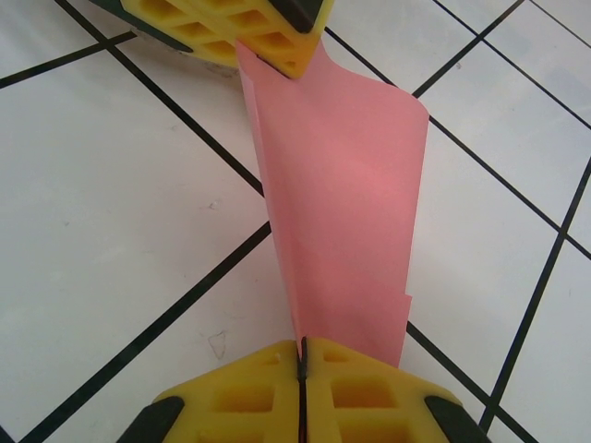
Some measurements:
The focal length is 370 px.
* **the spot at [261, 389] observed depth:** 3 in.
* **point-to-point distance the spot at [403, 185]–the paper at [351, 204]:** 1 in.
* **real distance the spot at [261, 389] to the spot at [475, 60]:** 9 in.
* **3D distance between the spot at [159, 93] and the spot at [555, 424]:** 8 in.
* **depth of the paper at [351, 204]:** 5 in.
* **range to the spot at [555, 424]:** 5 in.
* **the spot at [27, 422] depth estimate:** 3 in.
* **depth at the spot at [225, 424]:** 2 in.
